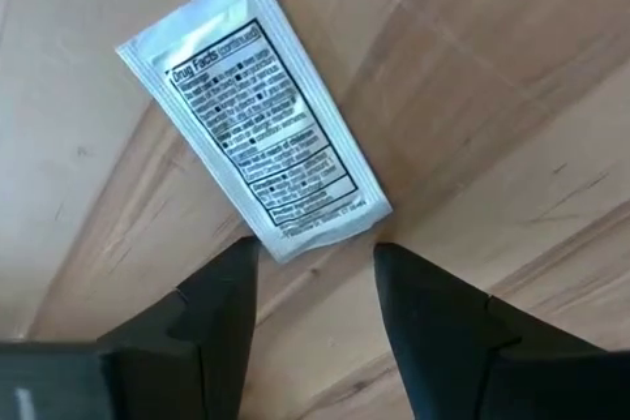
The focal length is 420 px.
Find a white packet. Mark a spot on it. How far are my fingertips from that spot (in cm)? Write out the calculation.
Where the fingertips would meet: pixel (326, 264), depth ≈ 11.0 cm
White packet: pixel (219, 61), depth ≈ 7.6 cm
Forward = object depth - fingertip depth = 7.6 - 11.0 = -3.4 cm
Right of the fingertips ≈ -2.2 cm
Down from the fingertips ≈ -4.2 cm
Straight-line distance = √(forward² + right² + down²) = √((-3.4)² + (-2.2)² + (-4.2)²) = 5.8 cm
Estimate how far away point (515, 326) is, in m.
0.064
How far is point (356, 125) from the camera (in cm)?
8.4
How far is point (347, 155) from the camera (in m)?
0.088
